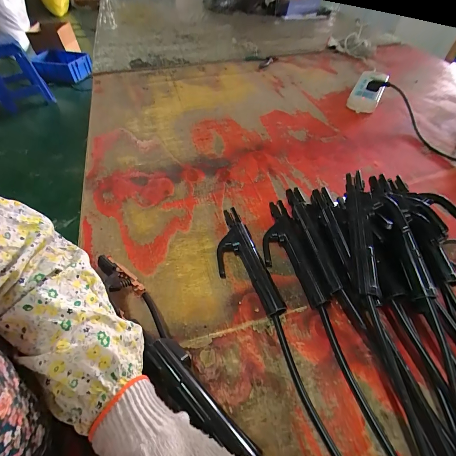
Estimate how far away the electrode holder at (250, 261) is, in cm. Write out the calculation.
Edges: (224, 210), (276, 314)
Real size ≈ 18.1 cm
Size in the image = √((276 − 224)² + (314 − 210)²) = 116 px
Focal length ≈ 260 px
Depth = focal length × real size ÷ size in the image = 260 × 18.1 ÷ 116 = 40.6 cm
